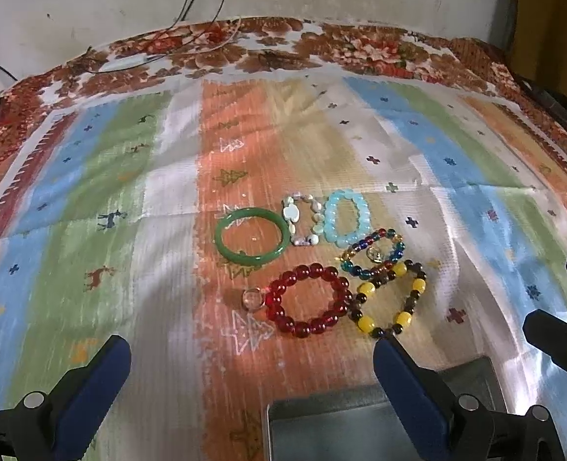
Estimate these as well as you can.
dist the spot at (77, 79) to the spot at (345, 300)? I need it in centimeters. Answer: Best guess: 90.1 cm.
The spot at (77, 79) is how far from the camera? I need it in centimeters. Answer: The depth is 63.9 cm.
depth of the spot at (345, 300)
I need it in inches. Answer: Looks like 9.7 in.
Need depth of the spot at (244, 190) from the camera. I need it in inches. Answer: It's roughly 13.5 in from the lens.
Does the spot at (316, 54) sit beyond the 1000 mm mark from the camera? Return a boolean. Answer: false
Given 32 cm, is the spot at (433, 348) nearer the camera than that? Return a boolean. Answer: true
